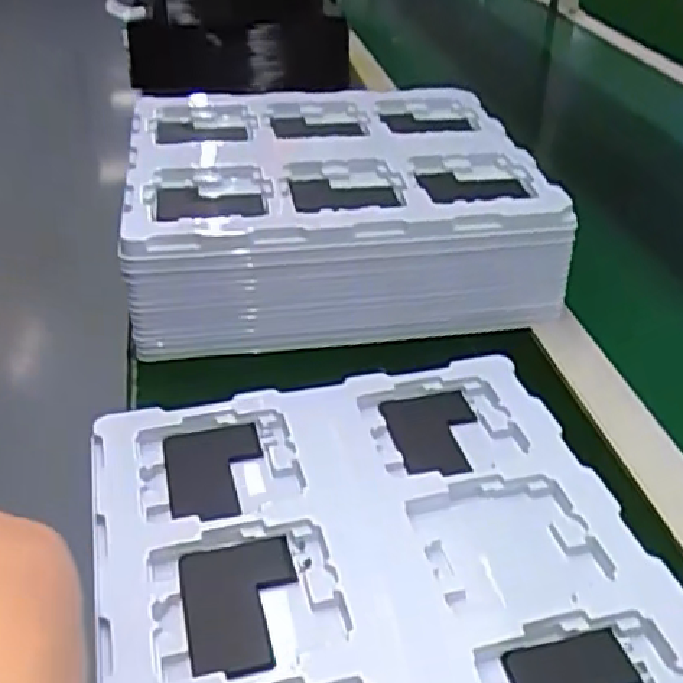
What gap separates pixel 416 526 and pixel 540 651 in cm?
9.6

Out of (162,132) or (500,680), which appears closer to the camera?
(500,680)

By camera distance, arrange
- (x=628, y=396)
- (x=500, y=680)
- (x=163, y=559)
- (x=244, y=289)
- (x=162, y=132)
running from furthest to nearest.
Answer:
(x=162, y=132) → (x=628, y=396) → (x=244, y=289) → (x=163, y=559) → (x=500, y=680)

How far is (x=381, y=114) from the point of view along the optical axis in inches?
29.56

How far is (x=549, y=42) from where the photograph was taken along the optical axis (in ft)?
4.934

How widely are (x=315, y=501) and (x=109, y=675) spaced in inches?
5.56

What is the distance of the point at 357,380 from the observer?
0.549 m

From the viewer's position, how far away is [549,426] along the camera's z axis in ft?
1.703

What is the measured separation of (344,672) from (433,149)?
0.443m

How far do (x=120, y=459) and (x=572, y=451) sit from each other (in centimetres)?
27.0

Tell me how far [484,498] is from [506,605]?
3.11 inches

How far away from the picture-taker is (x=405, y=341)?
62.4cm

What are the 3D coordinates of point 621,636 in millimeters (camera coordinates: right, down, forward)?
(134, 141, 396)

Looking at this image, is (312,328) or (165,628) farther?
(312,328)

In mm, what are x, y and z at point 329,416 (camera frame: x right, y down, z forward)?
(-7, 48, 532)

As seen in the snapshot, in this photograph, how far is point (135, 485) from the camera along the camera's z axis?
1.552 feet

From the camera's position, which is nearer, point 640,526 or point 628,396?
point 640,526

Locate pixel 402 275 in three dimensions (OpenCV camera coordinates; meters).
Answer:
(0.043, -0.047, 0.584)

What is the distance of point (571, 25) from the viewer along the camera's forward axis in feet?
5.056

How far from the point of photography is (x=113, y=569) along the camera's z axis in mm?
424

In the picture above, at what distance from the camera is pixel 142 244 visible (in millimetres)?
539

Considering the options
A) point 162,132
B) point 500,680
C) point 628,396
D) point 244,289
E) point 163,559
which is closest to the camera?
point 500,680

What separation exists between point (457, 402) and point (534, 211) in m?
0.149
